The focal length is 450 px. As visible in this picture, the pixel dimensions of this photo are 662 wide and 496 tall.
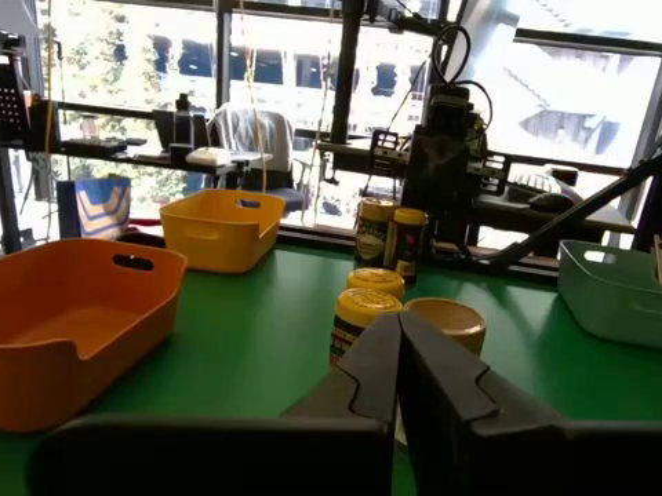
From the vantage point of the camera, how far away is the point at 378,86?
2697 millimetres

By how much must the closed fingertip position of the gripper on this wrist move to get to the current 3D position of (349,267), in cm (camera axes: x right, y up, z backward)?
(1.3, -1.1, -57.9)

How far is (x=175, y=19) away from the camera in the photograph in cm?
281.0

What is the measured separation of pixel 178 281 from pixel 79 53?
10.050 ft

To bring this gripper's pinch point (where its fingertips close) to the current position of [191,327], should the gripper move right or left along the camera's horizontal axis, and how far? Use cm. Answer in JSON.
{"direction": "left", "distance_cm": 16.3}

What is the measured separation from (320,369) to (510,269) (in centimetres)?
42.5

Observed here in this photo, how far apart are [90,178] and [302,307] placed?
2940mm

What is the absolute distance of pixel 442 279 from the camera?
675 millimetres

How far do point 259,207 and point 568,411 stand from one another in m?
0.556

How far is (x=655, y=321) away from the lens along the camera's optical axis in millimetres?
492

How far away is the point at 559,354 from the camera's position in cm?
48.5

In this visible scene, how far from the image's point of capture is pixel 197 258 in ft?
2.002

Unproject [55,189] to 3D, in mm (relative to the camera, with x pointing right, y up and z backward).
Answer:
(-1706, 364, -2864)

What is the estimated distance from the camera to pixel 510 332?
1.731ft

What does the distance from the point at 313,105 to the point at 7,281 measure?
2717 mm

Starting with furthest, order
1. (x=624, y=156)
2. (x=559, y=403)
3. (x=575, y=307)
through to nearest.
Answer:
(x=624, y=156)
(x=575, y=307)
(x=559, y=403)

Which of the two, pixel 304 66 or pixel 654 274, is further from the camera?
pixel 304 66

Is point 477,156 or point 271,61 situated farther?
point 271,61

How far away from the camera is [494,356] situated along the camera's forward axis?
0.471 meters

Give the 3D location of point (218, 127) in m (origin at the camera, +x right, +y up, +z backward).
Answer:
(-0.615, 0.664, -2.503)

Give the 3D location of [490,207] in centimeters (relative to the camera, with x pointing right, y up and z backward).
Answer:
(36.5, 9.3, -100.2)

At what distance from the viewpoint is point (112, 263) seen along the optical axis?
46.8 centimetres

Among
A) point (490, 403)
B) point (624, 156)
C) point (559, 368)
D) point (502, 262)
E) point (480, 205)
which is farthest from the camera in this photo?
point (624, 156)

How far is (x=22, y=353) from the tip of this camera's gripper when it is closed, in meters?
0.273

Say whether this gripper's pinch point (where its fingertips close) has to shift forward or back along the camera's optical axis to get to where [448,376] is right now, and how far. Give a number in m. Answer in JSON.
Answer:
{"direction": "back", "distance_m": 0.039}

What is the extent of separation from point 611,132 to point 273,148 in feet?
6.875

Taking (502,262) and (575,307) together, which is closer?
(575,307)
